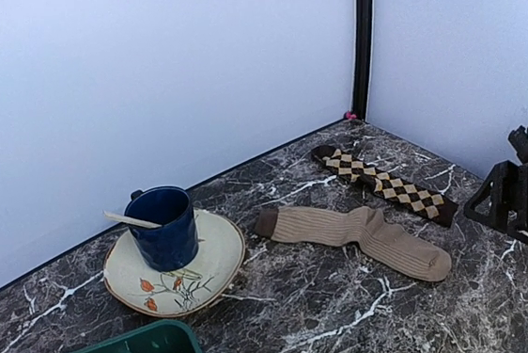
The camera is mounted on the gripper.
Input: A tool is carried from the blue cup straight over to the tan sock seen at (386, 243). Does it head left or right in the picture?
Output: right
Input: If I put my fingers on the right side of the blue cup, from the camera's view, are they between the blue cup and the tan sock seen at (386, 243)?
Output: yes
